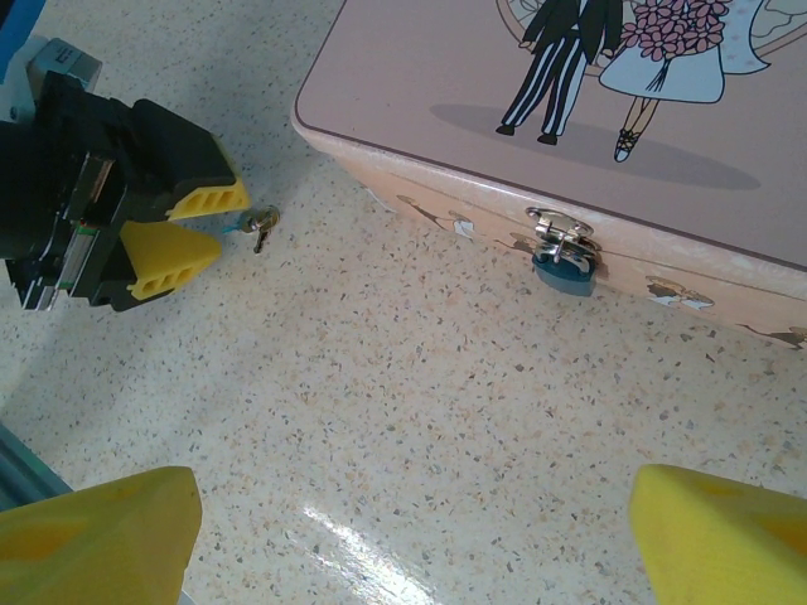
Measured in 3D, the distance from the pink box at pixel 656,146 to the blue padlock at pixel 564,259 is 5.2 centimetres.
